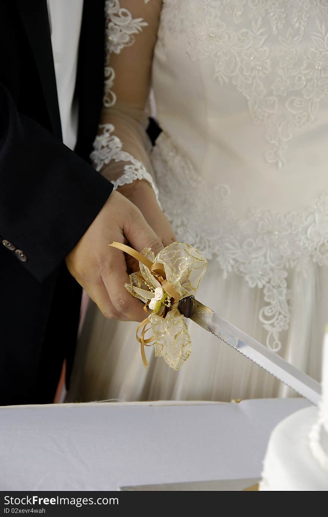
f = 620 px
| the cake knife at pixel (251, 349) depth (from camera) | 54.7 centimeters |
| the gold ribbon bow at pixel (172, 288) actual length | 11.7 centimeters |
